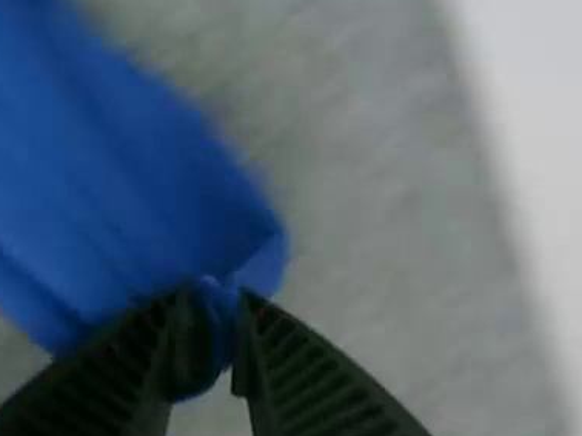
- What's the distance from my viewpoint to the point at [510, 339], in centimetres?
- 48cm.
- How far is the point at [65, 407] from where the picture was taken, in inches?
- 4in.
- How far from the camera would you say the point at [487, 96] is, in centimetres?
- 38cm.
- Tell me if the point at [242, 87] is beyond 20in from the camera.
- No.
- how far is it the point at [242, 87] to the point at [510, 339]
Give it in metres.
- 0.29m.
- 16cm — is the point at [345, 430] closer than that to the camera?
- Yes.
